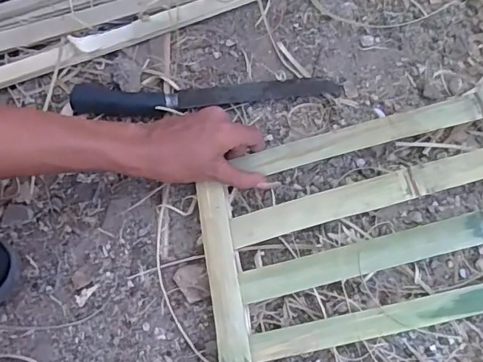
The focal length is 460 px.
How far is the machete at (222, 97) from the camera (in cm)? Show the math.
Endpoints: (68, 101), (340, 94)
Real size ≈ 30.9 cm
Size in pixels = √((340 − 68)² + (101 − 94)²) = 272 px
Depth = focal length × real size ÷ size in pixels = 460 × 30.9 ÷ 272 = 52.3 cm
